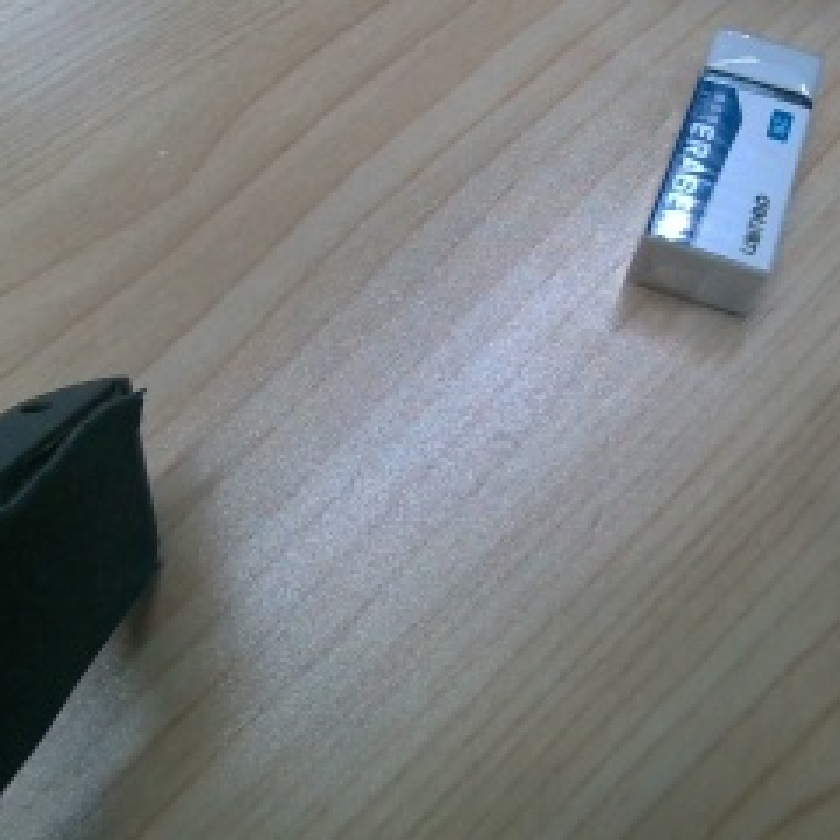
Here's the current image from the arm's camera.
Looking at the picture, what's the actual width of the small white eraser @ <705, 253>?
0.017m
